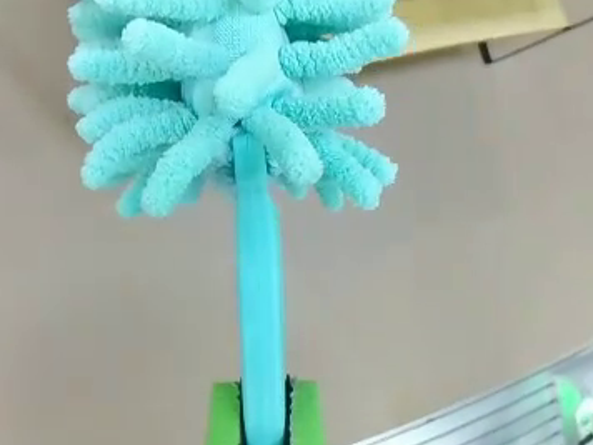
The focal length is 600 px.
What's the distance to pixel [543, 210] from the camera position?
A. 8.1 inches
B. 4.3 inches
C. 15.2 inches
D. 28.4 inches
D
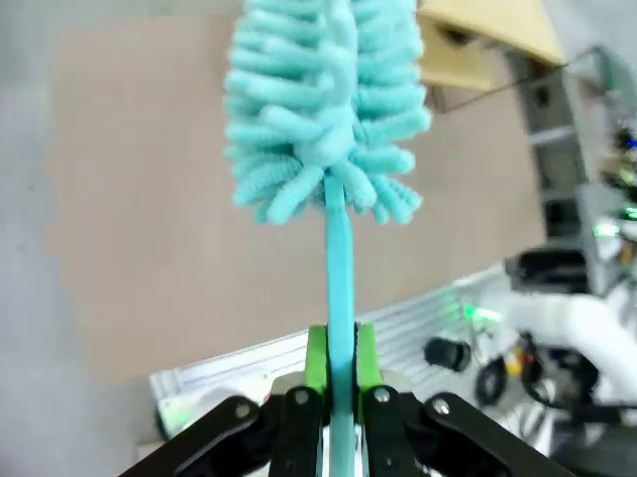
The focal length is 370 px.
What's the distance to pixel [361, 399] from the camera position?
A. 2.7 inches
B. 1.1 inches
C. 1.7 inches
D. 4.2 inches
D
